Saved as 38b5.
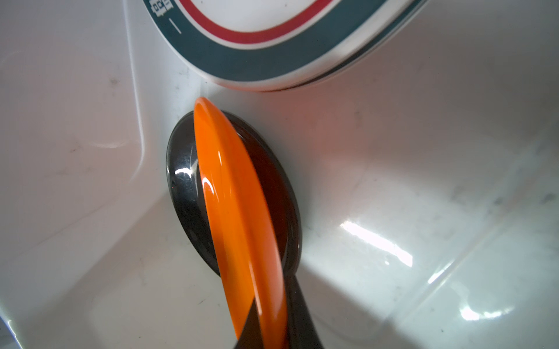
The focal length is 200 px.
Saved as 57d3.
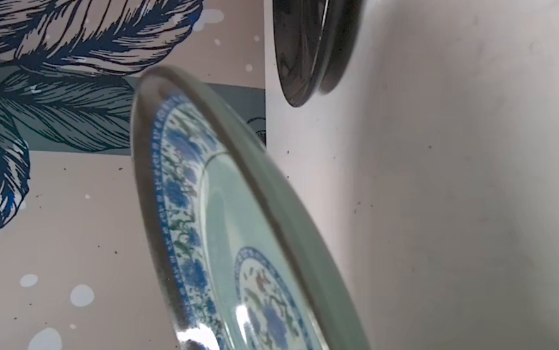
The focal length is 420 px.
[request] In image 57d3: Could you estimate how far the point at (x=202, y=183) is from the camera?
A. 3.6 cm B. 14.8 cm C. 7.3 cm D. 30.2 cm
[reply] B. 14.8 cm
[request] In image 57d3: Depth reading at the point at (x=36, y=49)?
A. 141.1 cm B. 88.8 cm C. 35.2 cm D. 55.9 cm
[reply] D. 55.9 cm
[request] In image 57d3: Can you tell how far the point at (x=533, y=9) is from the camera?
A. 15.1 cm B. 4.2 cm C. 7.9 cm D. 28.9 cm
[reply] C. 7.9 cm
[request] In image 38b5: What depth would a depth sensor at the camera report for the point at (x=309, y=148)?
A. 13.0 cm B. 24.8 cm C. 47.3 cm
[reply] A. 13.0 cm
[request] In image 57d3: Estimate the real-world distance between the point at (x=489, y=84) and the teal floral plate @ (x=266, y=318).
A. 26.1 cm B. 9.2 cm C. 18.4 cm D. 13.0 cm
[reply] B. 9.2 cm
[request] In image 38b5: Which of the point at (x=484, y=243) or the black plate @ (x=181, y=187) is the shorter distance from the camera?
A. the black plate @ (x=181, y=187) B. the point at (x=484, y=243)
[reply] B. the point at (x=484, y=243)
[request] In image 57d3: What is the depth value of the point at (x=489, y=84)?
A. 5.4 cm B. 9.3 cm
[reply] B. 9.3 cm
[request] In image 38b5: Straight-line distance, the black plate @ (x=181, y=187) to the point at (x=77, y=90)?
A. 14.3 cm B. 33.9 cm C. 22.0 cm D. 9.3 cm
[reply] D. 9.3 cm
